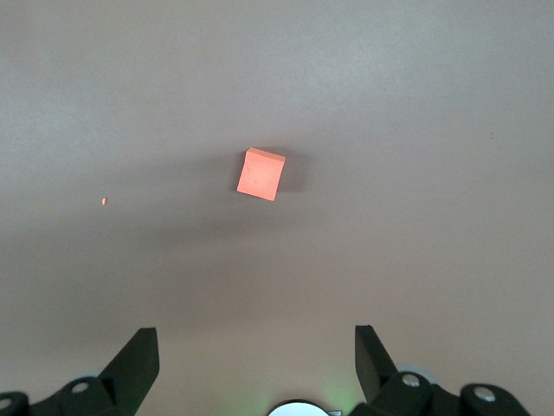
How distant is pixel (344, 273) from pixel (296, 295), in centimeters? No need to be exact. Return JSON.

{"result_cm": 10}

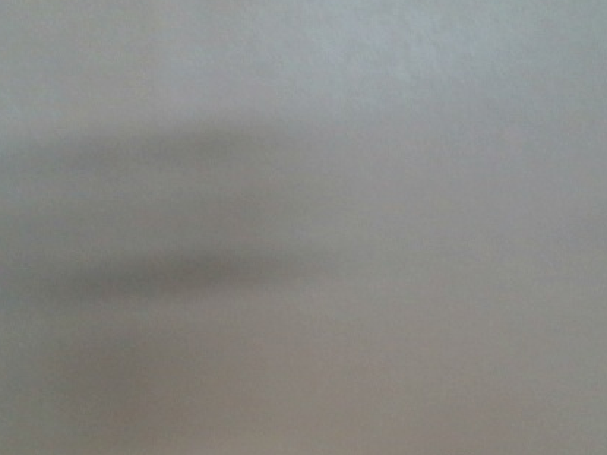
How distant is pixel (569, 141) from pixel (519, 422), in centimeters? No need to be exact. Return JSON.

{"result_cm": 28}

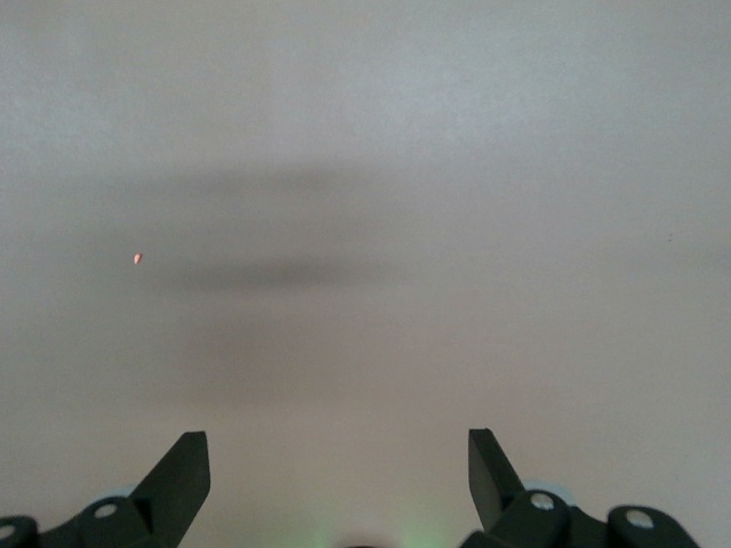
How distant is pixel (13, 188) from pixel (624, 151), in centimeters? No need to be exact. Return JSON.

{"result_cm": 72}

